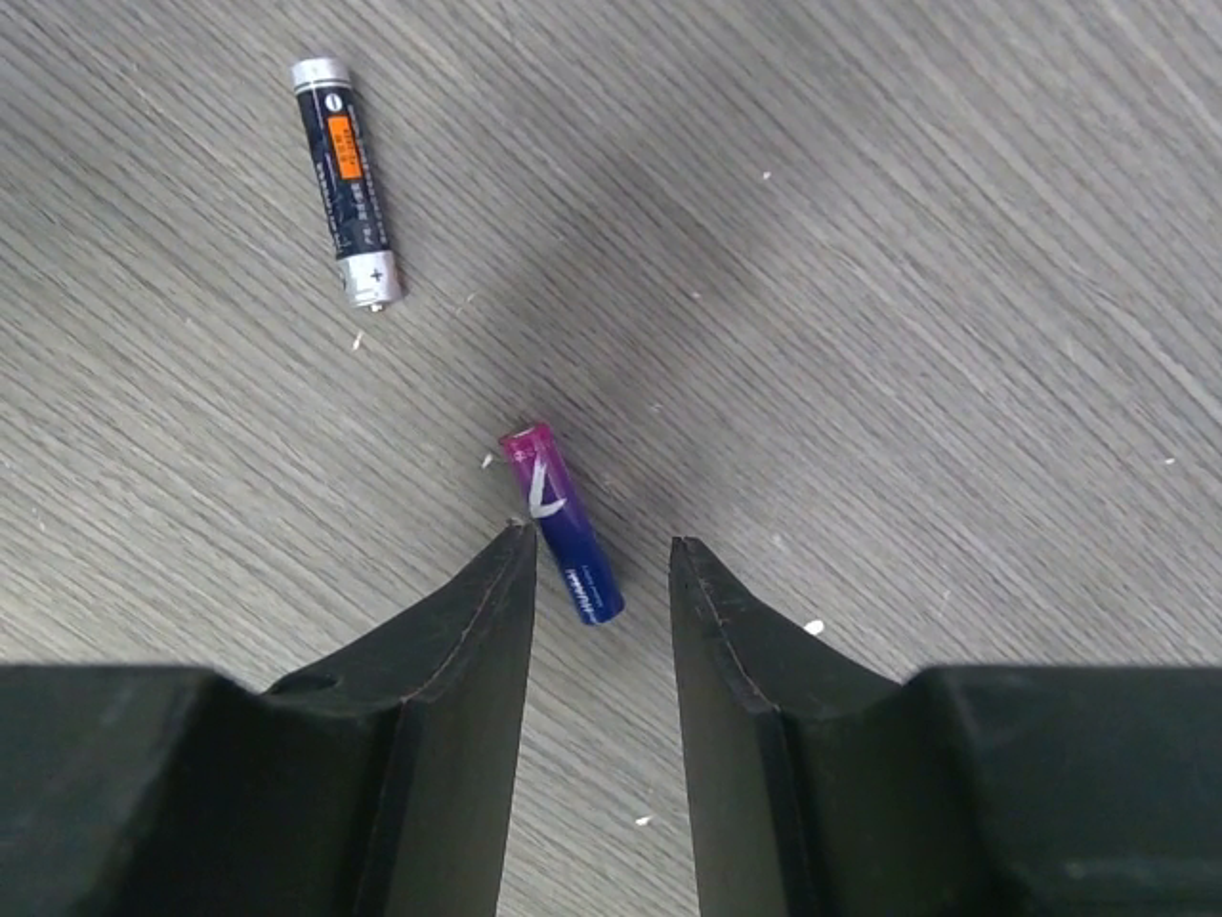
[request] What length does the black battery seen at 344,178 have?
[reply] 1.7 inches
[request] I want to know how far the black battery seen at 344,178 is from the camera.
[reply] 5.1 inches
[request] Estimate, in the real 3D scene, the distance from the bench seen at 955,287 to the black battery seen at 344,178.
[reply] 4.6 inches
